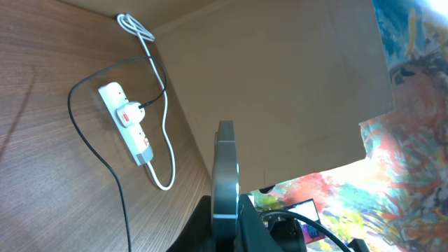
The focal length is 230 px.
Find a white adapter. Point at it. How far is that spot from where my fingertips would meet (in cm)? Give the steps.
Where the fingertips would meet: at (222, 206), depth ≈ 9.5 cm
White adapter: at (128, 115), depth ≈ 49.1 cm
Forward = object depth - fingertip depth = 49.1 - 9.5 = 39.6 cm
Right of the fingertips ≈ -20.7 cm
Down from the fingertips ≈ -5.8 cm
Distance = √(forward² + right² + down²) = √(39.6² + (-20.7)² + (-5.8)²) = 45.1 cm
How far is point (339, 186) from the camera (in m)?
2.422
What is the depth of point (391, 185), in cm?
232.7
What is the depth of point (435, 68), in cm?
195.6
